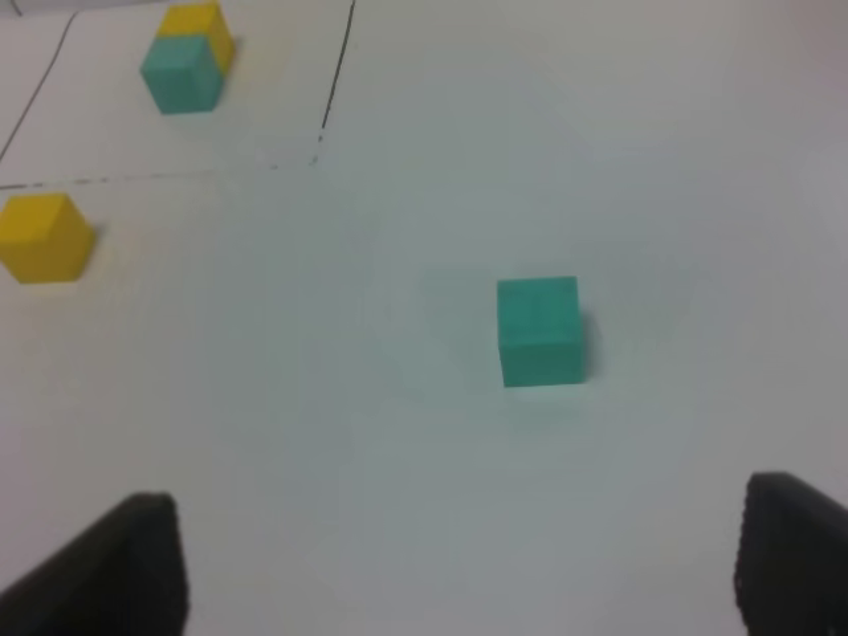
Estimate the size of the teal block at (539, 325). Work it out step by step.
Real size ≈ 5.4 cm
Opposite edges: (537, 278), (543, 384)
Size in the image = √((543 − 537)² + (384 − 278)²) = 106 px
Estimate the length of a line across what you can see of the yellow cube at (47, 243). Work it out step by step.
Real size ≈ 5.3 cm
Opposite edges: (47, 195), (47, 281)
Size in the image = 281 − 195 = 86 px
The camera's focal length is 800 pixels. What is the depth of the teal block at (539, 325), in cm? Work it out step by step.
Distance from the camera = focal length × real size ÷ size in the image = 800 × 5.4 ÷ 106 = 40.8 cm
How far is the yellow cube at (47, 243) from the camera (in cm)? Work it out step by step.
Distance from the camera = focal length × real size ÷ size in the image = 800 × 5.3 ÷ 86 = 49.3 cm
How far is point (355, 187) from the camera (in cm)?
53.3
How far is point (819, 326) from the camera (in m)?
0.417
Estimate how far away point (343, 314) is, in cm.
46.4
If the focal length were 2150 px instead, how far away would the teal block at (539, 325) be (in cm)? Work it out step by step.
Distance from the camera = focal length × real size ÷ size in the image = 2150 × 5.4 ÷ 106 = 109.5 cm
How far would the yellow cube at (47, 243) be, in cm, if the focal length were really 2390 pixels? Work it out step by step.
Distance from the camera = focal length × real size ÷ size in the image = 2390 × 5.3 ÷ 86 = 147.3 cm
